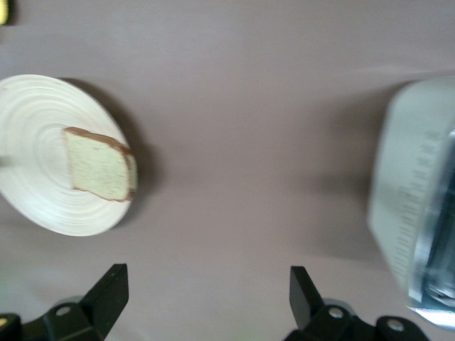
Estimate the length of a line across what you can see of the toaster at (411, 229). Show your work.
True size ≈ 26.1 cm
Edges: (411, 84), (411, 309)
Size in pixels = 309 - 84 = 225 px
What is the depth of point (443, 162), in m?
0.232
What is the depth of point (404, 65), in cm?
36.2
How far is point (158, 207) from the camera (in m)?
0.517
